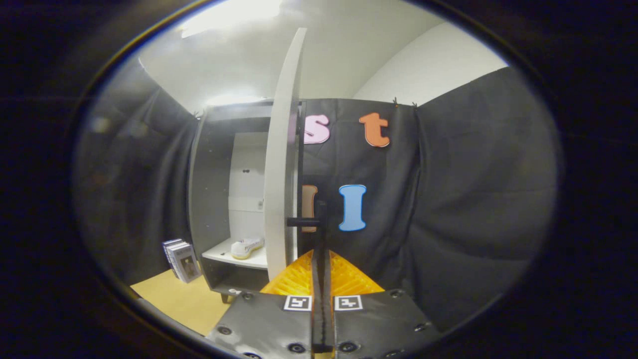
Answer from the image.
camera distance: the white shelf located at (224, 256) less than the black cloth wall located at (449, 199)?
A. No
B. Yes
B.
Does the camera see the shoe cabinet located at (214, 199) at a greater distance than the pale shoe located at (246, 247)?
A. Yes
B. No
A.
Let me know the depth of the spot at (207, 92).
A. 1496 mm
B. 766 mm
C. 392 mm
A.
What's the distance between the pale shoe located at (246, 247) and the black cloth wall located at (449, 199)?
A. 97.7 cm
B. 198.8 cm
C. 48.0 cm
A.
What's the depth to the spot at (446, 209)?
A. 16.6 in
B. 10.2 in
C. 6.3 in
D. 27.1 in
D.
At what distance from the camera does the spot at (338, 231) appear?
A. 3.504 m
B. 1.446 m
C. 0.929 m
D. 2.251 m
C.
